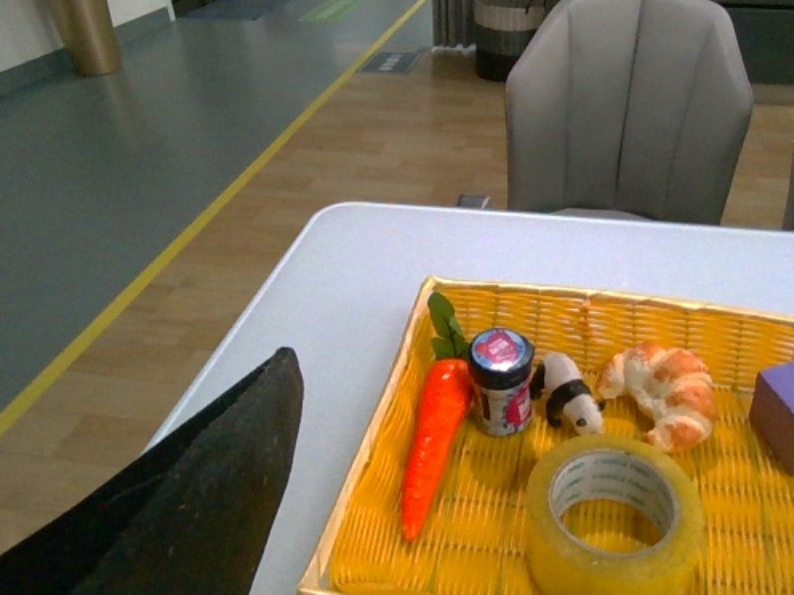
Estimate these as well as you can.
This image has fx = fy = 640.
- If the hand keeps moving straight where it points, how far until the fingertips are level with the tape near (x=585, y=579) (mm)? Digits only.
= 139
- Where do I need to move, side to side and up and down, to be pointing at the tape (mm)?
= right by 44, down by 279
